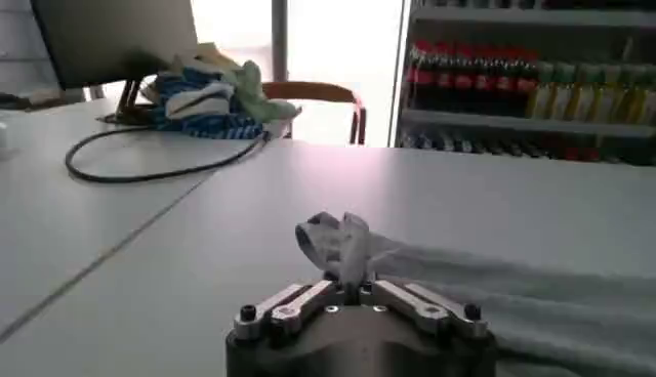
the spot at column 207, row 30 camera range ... 1.87 m
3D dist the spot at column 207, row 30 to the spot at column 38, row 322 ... 1.97 m
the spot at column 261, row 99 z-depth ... 0.78 m
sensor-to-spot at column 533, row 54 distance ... 1.22 m
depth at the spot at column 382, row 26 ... 1.72 m
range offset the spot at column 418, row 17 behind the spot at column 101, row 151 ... 0.67 m
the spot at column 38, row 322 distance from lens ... 0.23 m
